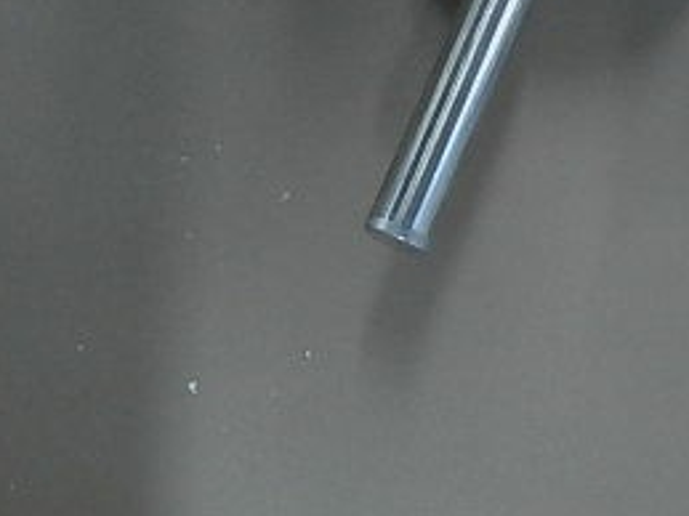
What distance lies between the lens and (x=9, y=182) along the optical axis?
1.277 ft

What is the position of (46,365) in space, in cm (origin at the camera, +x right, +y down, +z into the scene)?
(-9.3, 3.4, 38.9)

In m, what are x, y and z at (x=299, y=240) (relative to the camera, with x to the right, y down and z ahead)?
(-0.014, -0.005, 0.389)

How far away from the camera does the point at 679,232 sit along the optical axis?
15.33 inches

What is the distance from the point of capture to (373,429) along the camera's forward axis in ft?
1.276

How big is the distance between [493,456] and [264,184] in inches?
4.43

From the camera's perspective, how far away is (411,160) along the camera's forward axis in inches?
13.18

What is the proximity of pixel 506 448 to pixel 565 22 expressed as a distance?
137 mm

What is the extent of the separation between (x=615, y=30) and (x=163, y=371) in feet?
0.588

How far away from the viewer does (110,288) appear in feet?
1.277

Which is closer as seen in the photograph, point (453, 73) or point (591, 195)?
point (453, 73)

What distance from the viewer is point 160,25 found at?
39.0 cm

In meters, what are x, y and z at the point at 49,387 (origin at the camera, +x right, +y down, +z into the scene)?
(-0.092, 0.040, 0.389)

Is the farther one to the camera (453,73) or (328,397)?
(328,397)

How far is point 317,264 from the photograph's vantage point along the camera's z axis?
389 millimetres

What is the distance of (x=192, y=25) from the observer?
39.0 cm

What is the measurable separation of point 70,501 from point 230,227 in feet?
0.327

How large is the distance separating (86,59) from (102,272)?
0.219 ft

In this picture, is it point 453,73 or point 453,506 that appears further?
point 453,506

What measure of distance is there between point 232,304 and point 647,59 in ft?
0.502

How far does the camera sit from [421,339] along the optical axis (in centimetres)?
38.9
